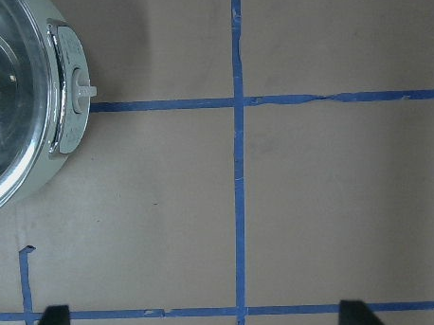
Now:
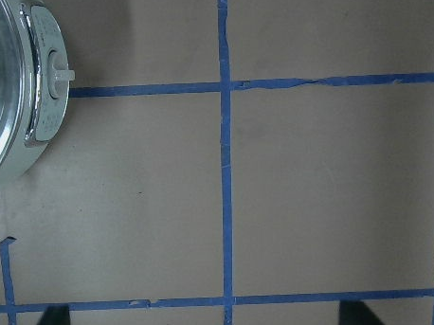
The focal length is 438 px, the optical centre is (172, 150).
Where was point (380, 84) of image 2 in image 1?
[389, 101]
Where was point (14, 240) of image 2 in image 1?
[33, 249]
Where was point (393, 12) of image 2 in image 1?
[401, 31]
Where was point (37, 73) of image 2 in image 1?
[62, 89]
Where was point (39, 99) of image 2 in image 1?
[64, 113]
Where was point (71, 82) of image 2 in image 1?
[92, 98]
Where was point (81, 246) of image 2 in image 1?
[98, 256]
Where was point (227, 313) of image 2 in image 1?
[240, 323]
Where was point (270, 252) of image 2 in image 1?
[282, 263]
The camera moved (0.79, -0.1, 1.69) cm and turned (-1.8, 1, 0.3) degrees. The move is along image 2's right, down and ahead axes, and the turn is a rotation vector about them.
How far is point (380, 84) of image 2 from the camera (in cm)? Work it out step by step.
Same point in image 1: (389, 101)
Lens distortion: small
Without the rotation = (389, 101) rotated by (1.8, -1, -0.3) degrees = (380, 86)
Parallax in y = 86 − 84 = 2 px, too small to triangulate
Depth by eye ≈ 45.3 cm
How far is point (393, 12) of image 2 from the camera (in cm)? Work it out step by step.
Same point in image 1: (401, 31)
Lens distortion: small
Without the rotation = (401, 31) rotated by (1.8, -1, -0.3) degrees = (393, 16)
Parallax in y = 16 − 12 = 4 px, too small to triangulate
Depth by eye ≈ 44.1 cm
